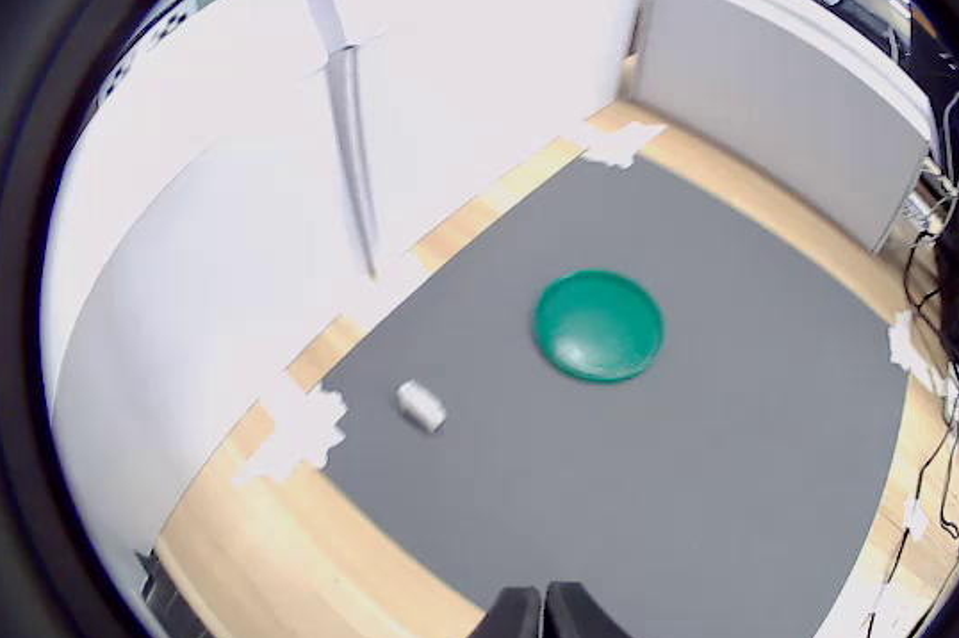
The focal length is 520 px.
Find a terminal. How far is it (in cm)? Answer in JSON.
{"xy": [421, 407], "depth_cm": 27.6}
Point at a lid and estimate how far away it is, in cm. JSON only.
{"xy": [601, 327], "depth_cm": 33.2}
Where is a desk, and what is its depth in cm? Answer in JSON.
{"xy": [319, 576], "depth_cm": 22.7}
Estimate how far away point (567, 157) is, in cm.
43.9
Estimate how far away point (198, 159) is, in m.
0.15
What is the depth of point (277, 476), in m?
0.26
